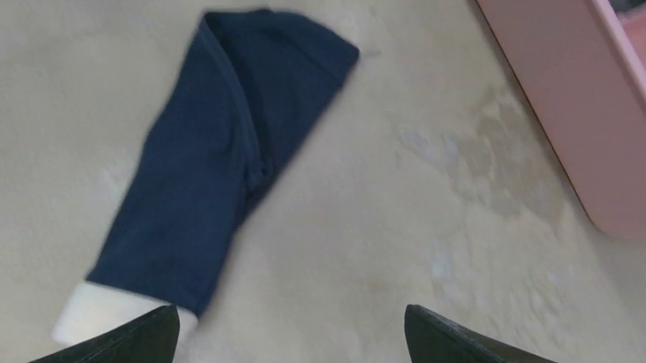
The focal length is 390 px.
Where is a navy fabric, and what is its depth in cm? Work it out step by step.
Position in the image: (267, 64)
Opposite edges: (151, 128), (271, 183)
Apparent size = √((271 - 151)² + (183 - 128)²) = 132 px
Physical size ≈ 8.1 cm
Distance from the camera = focal length × physical size / apparent size = 390 × 8.1 / 132 = 23.9 cm
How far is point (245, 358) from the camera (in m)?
0.242
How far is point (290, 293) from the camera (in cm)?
24.3
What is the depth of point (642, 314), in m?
0.238
